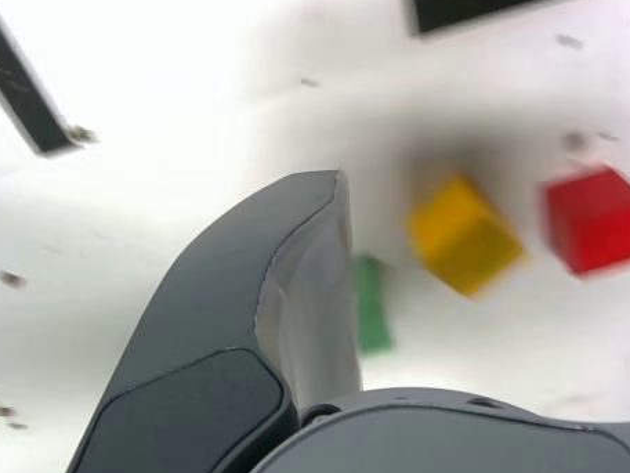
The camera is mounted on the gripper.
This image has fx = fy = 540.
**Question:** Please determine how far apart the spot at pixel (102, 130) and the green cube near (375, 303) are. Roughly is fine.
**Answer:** 17 centimetres

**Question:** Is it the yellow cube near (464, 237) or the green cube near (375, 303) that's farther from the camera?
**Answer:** the green cube

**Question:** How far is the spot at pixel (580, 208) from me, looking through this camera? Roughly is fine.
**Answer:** 27 centimetres

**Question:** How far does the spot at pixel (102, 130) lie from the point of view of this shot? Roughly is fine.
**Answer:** 26 centimetres

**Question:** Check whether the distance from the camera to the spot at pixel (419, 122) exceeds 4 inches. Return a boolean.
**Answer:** true

